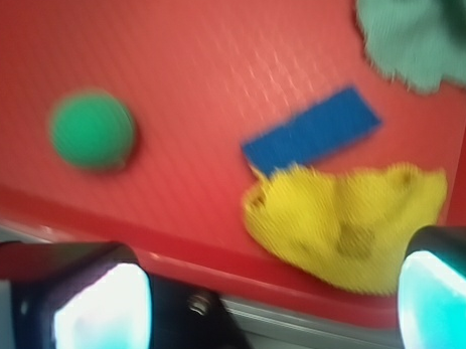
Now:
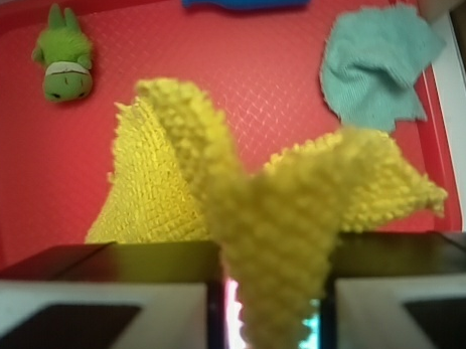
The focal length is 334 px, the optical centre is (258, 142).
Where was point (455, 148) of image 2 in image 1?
out of view
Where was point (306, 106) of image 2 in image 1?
[327, 9]
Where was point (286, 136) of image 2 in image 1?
[282, 37]
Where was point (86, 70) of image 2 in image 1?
out of view
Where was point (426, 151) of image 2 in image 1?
out of view
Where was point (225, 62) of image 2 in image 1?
out of view
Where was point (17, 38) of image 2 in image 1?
out of view
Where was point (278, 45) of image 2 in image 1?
out of view
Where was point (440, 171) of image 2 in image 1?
out of view
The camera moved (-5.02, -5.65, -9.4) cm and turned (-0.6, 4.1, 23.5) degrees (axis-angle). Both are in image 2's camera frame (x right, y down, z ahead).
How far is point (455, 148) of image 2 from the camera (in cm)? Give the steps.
Same point in image 1: out of view, so can't triangulate
Depth ≈ 29.5 cm
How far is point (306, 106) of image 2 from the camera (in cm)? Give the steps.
Same point in image 1: (327, 9)
Lens distortion: small
Without the rotation = (327, 9) rotated by (0.6, -4.1, -23.5) degrees = (244, -6)
Parallax in y = -6 - 106 = -112 px
Pixels from centre = -6 - 142 = -148 px
Depth = (focal length · move down - pixels from centre · move ahead) / parallax = (334 · (-5.65) - (-148) · (-9.4)) / (-112) = (-1887.1 - 1391.2) / (-112) = -3278.3 / (-112) = 29.3 cm
